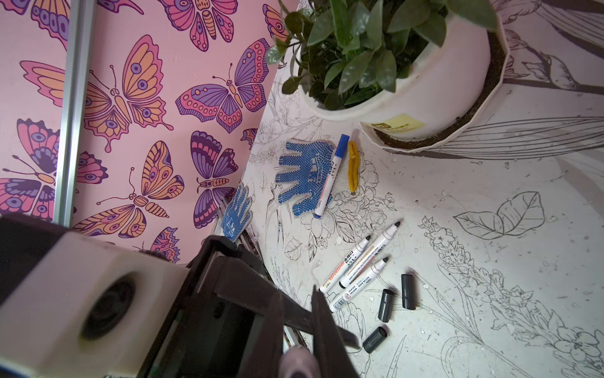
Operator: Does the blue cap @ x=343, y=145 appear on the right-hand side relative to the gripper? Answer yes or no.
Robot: yes
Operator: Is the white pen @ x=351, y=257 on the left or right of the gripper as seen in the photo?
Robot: right
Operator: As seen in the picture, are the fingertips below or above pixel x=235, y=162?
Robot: below
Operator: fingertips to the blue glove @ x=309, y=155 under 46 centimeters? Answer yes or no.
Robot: yes
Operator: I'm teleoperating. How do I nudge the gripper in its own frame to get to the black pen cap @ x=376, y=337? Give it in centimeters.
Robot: right by 10.2, down by 19.3, forward by 9.4
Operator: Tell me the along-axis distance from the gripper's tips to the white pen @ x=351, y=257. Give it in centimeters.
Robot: 16.8
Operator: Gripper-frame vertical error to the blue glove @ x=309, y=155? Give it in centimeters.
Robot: down by 5.1
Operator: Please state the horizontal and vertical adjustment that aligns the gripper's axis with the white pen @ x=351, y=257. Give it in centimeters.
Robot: right by 8.2, down by 14.0
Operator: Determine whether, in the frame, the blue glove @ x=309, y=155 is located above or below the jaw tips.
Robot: above
